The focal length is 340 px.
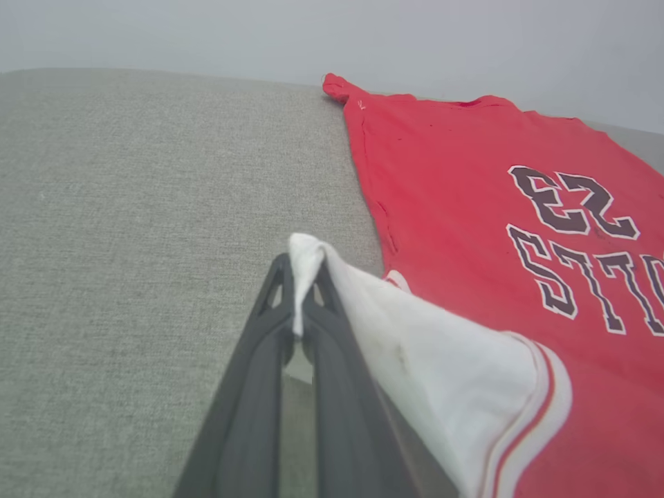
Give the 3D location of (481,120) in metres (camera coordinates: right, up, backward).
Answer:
(0.166, 0.144, -0.380)

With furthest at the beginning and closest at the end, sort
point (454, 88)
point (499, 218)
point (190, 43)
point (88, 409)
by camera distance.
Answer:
point (454, 88), point (190, 43), point (499, 218), point (88, 409)

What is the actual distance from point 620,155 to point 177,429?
487mm

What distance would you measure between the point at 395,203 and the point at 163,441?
19.6 centimetres

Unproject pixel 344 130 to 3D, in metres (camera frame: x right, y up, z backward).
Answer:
(0.011, 0.112, -0.314)

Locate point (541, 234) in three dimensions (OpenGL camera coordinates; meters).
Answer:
(0.154, 0.011, -0.255)

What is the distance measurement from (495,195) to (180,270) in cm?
24.3

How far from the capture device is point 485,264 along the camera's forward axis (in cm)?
22.3

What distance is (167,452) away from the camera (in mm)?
135

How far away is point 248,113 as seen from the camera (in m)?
0.313

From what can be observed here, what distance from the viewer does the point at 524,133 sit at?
14.66 inches

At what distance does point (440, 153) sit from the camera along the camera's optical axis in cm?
31.0

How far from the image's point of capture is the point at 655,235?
28.0 centimetres

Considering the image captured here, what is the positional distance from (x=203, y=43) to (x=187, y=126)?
0.309 meters

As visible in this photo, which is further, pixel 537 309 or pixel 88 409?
pixel 537 309

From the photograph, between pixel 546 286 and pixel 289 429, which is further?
pixel 546 286

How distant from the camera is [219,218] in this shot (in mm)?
212

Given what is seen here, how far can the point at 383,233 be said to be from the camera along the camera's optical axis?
22.1 centimetres

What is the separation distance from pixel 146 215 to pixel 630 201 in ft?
1.312

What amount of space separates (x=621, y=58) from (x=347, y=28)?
1.596ft

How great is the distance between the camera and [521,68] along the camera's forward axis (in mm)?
578

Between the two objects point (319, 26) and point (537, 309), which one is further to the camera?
point (319, 26)

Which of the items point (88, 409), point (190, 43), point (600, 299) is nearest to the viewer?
point (88, 409)
